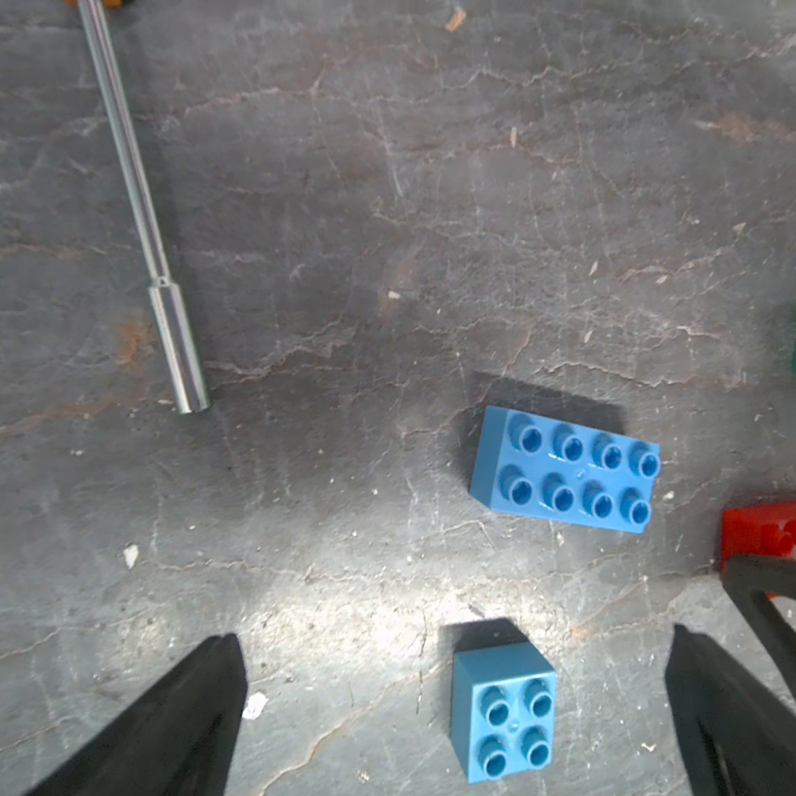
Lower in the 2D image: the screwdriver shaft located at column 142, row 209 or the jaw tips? the jaw tips
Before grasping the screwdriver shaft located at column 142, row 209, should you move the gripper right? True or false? false
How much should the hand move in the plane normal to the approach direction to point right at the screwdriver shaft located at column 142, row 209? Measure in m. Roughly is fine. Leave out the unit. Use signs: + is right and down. -0.08, -0.08
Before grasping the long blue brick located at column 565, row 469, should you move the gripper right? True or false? true
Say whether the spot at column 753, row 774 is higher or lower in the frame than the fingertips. lower
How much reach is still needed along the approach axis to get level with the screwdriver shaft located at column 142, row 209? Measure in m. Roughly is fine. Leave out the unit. 0.07
